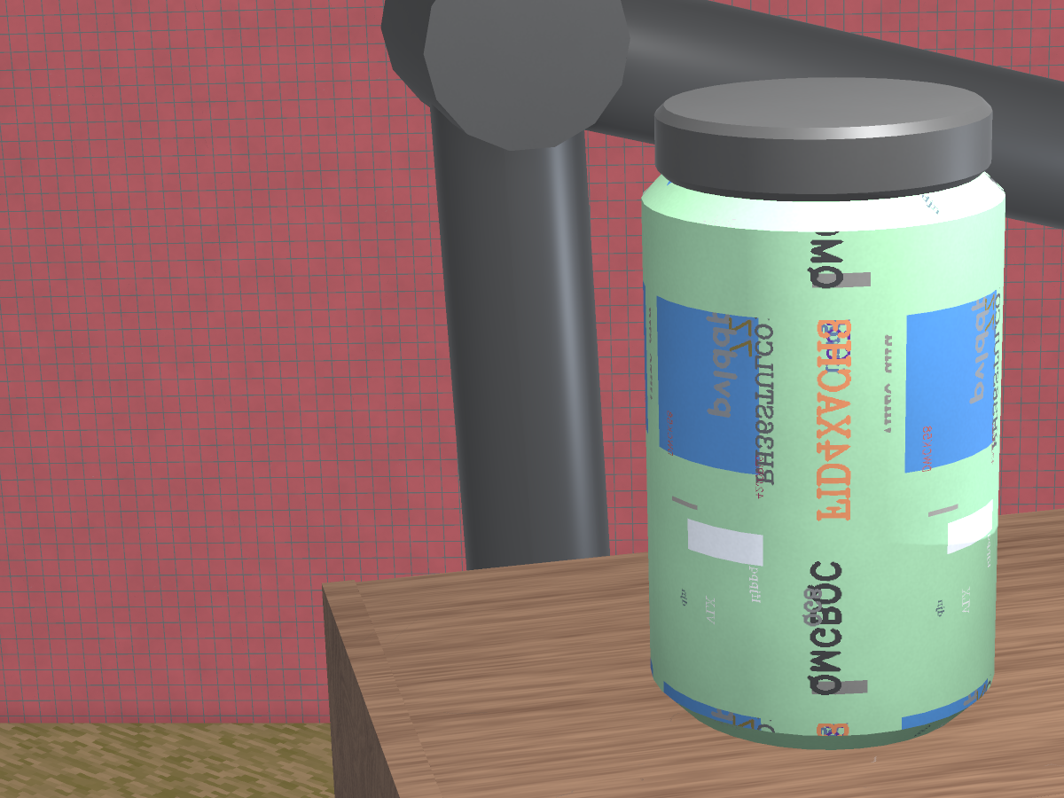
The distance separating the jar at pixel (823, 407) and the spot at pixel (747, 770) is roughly 8.0 centimeters.
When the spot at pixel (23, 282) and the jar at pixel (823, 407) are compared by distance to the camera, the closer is the jar at pixel (823, 407).
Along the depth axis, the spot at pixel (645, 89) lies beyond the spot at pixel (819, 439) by 25.3 centimeters.
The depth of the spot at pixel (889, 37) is 374.4 centimeters.
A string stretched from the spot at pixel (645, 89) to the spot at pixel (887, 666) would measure 28.6 centimeters.
